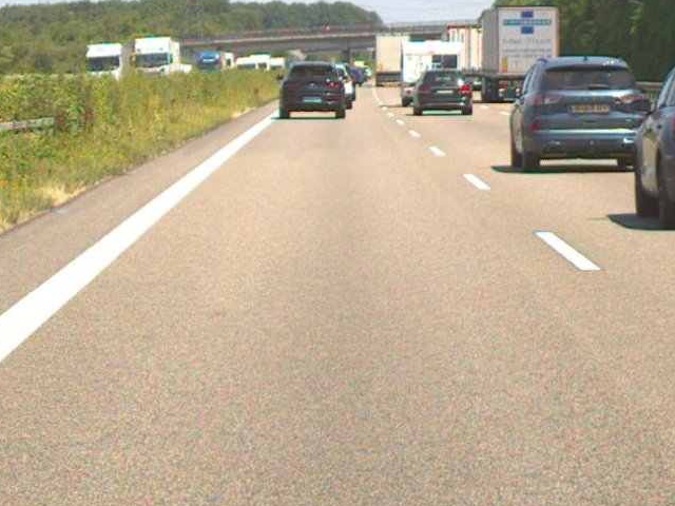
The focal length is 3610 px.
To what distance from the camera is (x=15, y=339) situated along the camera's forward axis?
19.6m

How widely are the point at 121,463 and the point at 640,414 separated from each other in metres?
2.89

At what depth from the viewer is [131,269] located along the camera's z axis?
87.4 feet

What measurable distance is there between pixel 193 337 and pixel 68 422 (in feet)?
14.9

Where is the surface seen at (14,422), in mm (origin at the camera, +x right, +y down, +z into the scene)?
(-1361, 710, 15296)

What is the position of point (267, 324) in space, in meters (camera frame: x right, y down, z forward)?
(-0.41, 0.40, 20.83)

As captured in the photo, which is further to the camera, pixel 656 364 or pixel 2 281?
pixel 2 281

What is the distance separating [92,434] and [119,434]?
4.4 inches

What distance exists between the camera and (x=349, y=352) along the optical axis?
18968 mm

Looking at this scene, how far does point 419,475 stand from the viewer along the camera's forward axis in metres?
13.4

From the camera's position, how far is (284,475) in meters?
13.4

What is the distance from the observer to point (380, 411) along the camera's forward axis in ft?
51.9

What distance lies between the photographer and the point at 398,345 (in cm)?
1947

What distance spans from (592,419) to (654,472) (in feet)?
6.49

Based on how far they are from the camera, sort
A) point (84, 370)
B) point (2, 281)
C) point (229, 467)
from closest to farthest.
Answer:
point (229, 467)
point (84, 370)
point (2, 281)

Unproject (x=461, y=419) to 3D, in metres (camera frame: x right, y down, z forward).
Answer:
(0.53, 0.71, 15.51)

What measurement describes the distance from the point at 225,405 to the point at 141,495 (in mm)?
3311

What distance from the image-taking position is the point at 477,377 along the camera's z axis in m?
17.5

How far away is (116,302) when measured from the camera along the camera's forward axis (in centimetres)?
2288

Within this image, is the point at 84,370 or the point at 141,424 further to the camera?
the point at 84,370

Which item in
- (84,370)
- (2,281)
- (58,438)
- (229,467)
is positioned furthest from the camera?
(2,281)

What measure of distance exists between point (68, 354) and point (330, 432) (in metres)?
4.17
